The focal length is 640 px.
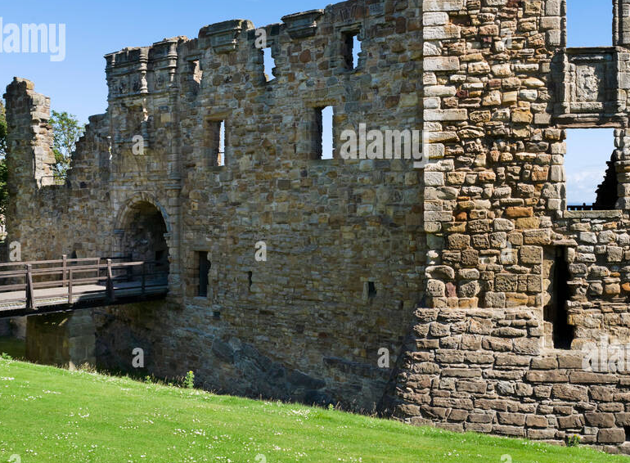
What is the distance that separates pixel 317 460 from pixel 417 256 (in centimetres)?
586

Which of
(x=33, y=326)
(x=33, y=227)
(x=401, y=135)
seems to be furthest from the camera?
(x=33, y=227)

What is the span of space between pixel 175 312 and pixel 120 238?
335 cm

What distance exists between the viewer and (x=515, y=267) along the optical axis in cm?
979

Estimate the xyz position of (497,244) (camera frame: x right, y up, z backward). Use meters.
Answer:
(2.86, -0.22, -9.88)

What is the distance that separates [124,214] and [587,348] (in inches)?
581

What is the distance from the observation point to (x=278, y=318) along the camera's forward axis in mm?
15658

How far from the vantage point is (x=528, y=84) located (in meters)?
9.61

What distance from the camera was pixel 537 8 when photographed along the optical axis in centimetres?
954

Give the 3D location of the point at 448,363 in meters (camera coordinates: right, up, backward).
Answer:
(2.06, -2.02, -9.87)

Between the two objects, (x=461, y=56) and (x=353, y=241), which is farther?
(x=353, y=241)

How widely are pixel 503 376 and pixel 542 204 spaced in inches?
106

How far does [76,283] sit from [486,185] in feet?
39.2

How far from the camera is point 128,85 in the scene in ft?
63.9

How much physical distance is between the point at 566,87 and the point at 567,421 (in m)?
4.97

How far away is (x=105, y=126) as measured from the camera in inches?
811

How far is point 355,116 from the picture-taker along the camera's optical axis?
45.5 feet

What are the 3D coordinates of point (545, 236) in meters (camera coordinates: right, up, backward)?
(3.56, -0.09, -9.65)

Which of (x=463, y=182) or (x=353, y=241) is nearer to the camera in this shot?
(x=463, y=182)

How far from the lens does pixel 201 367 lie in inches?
696

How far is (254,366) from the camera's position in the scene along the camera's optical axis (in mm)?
16208

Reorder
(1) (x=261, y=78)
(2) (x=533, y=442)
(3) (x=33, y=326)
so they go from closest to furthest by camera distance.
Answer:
(2) (x=533, y=442) → (1) (x=261, y=78) → (3) (x=33, y=326)

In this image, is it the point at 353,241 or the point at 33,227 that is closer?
the point at 353,241
